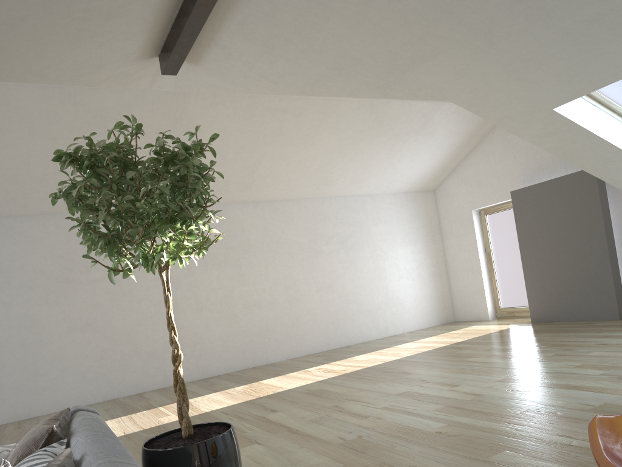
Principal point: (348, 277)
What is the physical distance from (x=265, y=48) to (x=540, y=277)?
5891mm

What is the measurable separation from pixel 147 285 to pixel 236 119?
2931mm

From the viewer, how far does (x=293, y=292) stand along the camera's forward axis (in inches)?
373

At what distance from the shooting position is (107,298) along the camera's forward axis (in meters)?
7.95

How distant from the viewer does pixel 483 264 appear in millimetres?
10461

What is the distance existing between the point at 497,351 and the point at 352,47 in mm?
4012

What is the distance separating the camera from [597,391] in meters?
4.18

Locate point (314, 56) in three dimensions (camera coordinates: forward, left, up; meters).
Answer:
(5.01, 0.31, 2.06)

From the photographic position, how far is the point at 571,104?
5.37m

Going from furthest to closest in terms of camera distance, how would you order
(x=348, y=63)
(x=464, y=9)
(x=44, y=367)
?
(x=44, y=367), (x=348, y=63), (x=464, y=9)

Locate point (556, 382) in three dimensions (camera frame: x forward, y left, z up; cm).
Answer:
(468, -181, -91)

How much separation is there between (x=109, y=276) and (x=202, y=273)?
250 inches

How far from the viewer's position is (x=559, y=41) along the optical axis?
168 inches

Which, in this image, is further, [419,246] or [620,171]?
[419,246]

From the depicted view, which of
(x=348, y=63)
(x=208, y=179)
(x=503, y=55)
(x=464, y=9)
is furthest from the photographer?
(x=348, y=63)

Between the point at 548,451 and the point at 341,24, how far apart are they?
3625 mm

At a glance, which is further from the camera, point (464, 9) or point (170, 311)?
point (464, 9)

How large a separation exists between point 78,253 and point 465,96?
5.84 metres

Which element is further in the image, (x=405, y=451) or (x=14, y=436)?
(x=14, y=436)

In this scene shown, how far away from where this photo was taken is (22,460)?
7.15 feet

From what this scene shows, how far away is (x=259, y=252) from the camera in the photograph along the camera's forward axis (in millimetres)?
9208

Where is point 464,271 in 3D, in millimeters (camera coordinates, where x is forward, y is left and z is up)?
(10819, -2341, 136)

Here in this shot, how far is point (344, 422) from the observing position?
4480 millimetres
